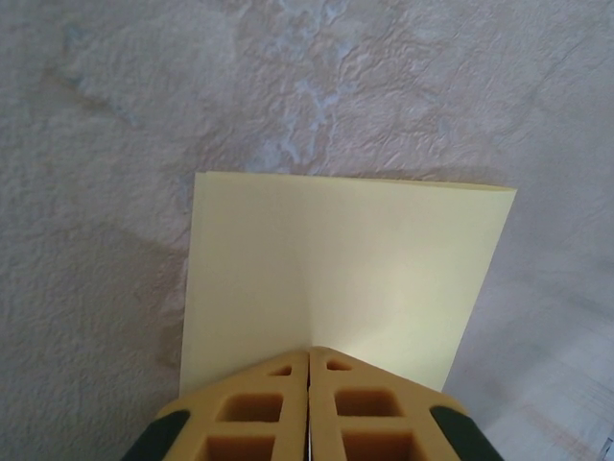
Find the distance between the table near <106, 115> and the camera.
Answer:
5.1 centimetres
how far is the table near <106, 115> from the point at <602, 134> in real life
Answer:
17.8 centimetres
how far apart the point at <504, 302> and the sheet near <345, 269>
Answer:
9.6 centimetres
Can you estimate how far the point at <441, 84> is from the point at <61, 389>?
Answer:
9.7 centimetres
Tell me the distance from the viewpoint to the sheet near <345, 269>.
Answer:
9.0 centimetres
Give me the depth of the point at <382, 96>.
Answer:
7.8 centimetres
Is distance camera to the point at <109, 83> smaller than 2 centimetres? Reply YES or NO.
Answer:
NO
